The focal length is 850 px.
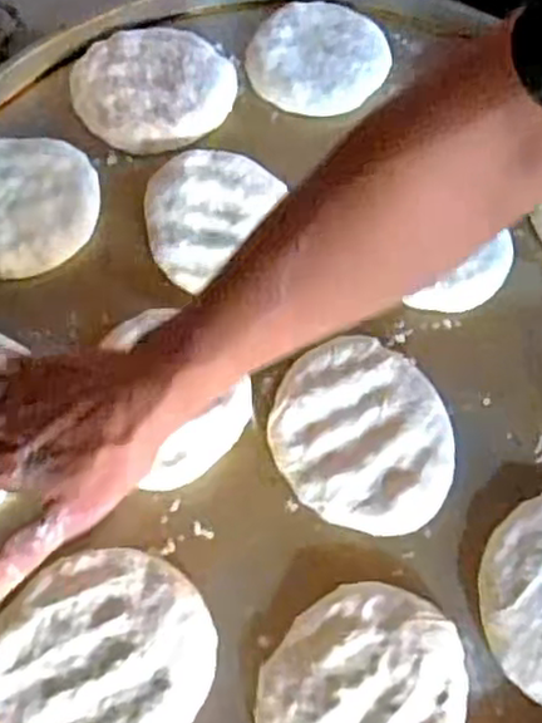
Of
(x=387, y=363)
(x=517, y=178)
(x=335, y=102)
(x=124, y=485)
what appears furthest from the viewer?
(x=335, y=102)

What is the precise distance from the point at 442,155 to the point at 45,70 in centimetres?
37.7

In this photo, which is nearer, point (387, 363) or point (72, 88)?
point (387, 363)

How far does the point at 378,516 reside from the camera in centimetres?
50.7

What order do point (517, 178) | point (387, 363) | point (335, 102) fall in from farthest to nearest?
1. point (335, 102)
2. point (387, 363)
3. point (517, 178)

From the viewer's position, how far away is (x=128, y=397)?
0.451 m

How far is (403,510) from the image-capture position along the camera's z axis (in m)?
0.508

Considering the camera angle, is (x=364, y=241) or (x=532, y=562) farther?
(x=532, y=562)

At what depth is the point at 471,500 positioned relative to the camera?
1.740 ft

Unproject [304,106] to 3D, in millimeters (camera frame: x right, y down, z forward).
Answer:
(24, -187, 602)

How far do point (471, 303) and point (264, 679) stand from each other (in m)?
0.262

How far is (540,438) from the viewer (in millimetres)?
541

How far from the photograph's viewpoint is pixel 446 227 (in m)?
0.375

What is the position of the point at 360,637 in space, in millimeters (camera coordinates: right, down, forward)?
(49, 145, 482)

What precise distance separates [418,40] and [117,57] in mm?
232

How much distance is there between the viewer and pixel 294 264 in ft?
1.266

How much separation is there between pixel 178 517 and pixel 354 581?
10.9cm

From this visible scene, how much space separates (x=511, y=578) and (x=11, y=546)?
0.274 meters

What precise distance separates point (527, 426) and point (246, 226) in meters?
0.223

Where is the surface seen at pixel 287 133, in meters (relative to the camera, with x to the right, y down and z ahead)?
(0.013, -0.173, 0.626)

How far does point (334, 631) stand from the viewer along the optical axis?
485mm

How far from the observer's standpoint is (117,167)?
602mm

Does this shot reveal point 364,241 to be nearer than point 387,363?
Yes
